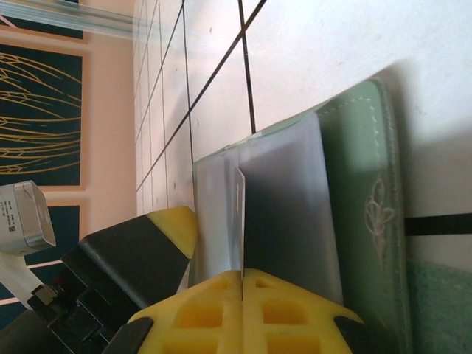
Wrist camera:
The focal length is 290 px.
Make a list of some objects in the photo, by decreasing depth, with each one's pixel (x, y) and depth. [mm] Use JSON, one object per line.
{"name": "dark green framed picture", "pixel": [26, 29], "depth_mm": 637}
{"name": "dark green framed picture", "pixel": [43, 101], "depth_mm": 623}
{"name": "green mat", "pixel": [440, 296], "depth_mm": 59}

